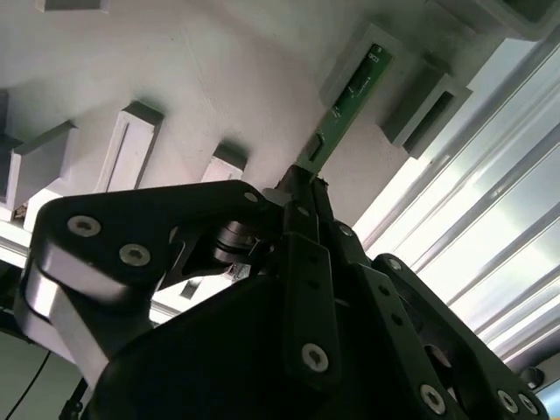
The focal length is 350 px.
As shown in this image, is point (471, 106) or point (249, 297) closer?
point (249, 297)

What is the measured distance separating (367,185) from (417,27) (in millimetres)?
78

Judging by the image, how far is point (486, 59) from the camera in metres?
0.153

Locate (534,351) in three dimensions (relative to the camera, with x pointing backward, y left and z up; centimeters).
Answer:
(-26.3, -19.6, -11.0)

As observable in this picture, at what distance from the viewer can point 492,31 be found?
13.3 cm

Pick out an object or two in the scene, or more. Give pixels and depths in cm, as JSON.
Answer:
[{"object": "holder tray", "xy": [346, 66], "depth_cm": 13.9}]

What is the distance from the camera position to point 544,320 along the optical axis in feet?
0.813

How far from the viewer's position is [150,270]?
0.231 ft

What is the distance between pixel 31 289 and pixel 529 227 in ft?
0.805

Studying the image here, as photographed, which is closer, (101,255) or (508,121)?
(101,255)

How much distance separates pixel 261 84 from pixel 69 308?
12.6 centimetres

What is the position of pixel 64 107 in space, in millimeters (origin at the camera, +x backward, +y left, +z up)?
(-171, 107, 50)

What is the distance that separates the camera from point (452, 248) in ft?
0.715

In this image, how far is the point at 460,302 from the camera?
0.796 ft

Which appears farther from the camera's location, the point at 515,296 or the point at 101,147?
the point at 515,296

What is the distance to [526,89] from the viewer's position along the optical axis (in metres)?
0.167

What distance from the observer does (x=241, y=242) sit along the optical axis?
0.362ft

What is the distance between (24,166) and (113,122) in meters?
0.044
